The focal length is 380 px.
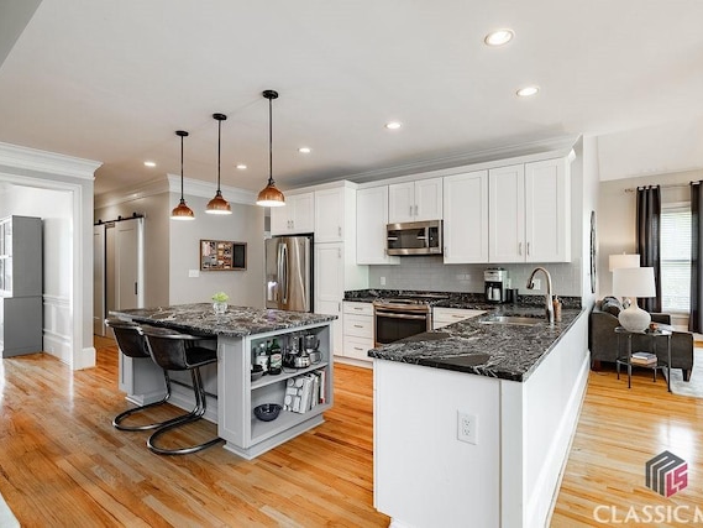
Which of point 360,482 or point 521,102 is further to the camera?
point 521,102

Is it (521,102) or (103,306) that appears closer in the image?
(521,102)

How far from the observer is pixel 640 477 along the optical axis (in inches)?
89.6

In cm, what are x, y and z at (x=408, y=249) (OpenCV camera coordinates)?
(71, -18, 476)

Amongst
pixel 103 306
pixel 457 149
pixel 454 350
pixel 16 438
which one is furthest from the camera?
pixel 103 306

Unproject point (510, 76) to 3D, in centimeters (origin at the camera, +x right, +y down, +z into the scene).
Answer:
(109, -128, 262)

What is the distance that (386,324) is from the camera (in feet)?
15.0

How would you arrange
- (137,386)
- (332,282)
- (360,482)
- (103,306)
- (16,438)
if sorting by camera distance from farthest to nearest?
1. (103,306)
2. (332,282)
3. (137,386)
4. (16,438)
5. (360,482)

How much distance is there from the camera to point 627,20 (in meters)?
2.03

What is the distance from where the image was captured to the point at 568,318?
308 centimetres

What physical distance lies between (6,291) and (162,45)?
5.57m

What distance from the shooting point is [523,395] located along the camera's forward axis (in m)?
1.42

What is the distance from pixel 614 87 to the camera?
2.80m

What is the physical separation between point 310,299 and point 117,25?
370 cm

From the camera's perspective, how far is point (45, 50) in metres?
2.26

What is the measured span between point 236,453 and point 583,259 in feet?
12.5

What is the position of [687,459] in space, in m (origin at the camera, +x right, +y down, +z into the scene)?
(2.18, 1.26, 2.49)

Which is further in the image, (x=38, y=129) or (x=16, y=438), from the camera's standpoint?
(x=38, y=129)

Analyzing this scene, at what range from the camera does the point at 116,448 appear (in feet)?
8.68

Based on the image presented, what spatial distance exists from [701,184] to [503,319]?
5.57 m

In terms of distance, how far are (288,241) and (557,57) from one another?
3.76m

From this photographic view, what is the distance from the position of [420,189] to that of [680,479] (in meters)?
3.42

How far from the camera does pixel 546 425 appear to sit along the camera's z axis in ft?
6.51
